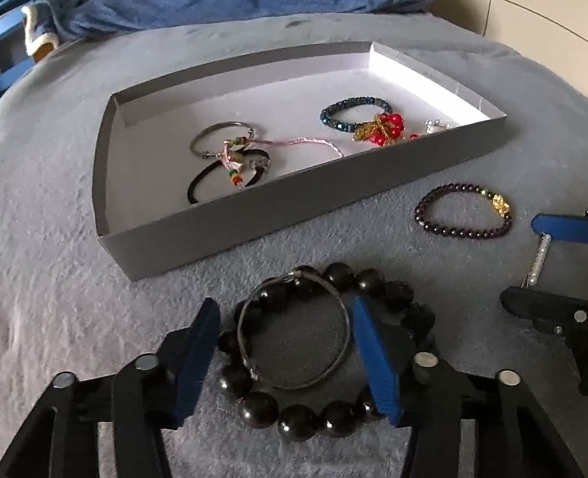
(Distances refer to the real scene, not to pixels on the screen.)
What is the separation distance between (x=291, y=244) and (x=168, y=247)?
6.0cm

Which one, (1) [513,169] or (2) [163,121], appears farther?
(2) [163,121]

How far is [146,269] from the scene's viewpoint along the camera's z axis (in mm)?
129

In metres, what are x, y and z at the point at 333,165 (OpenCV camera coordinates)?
(0.018, -0.034, 0.134)

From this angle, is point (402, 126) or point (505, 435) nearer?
point (505, 435)

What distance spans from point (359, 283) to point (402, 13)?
104.2 centimetres

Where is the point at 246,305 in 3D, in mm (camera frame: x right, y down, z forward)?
(-19, 27, 117)

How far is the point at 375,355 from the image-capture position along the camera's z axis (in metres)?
0.085

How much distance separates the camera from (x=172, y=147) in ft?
0.674

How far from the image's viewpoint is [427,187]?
0.584ft

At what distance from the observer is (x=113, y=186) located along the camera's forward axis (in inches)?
6.00

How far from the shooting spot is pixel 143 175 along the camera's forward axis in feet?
0.609

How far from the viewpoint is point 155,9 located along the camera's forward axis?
60.7cm

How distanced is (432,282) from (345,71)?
264mm

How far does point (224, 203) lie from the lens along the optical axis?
0.397 ft

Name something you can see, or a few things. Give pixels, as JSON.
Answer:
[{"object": "thin wire bangle", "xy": [291, 336]}]

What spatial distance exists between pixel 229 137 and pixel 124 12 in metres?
0.810

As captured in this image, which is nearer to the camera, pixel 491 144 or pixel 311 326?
pixel 311 326
